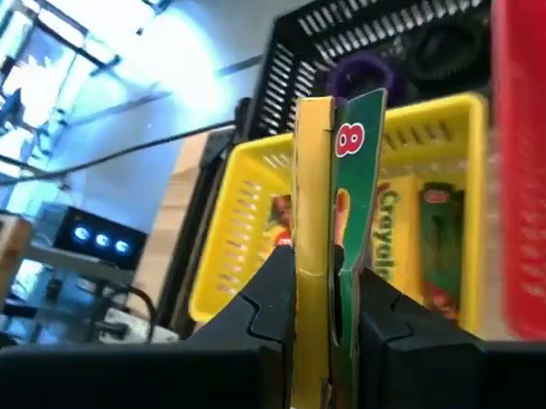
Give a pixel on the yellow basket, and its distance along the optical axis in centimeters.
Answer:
(248, 193), 25.3 centimeters

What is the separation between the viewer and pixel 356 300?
7.5cm

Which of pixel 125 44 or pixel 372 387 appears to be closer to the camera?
pixel 372 387

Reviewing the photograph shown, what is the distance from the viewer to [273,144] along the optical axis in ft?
0.757

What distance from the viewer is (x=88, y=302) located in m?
2.216

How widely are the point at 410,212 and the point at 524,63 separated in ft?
0.277

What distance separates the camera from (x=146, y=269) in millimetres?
628

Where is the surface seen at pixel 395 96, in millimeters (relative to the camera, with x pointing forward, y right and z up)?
(249, 81, 71)

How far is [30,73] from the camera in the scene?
3.752 metres

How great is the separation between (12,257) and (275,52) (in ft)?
4.225

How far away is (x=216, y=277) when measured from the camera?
0.231m

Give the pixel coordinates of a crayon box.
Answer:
(339, 216)

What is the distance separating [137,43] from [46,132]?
1.311 metres

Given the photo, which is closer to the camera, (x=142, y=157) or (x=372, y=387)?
(x=372, y=387)

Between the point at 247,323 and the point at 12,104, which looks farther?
the point at 12,104

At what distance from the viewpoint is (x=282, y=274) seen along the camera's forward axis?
84 millimetres

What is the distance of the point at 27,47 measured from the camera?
368.6 cm

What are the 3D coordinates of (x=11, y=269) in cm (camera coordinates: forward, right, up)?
(122.2, -83.6, -20.7)

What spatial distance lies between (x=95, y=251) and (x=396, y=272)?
7.050 feet
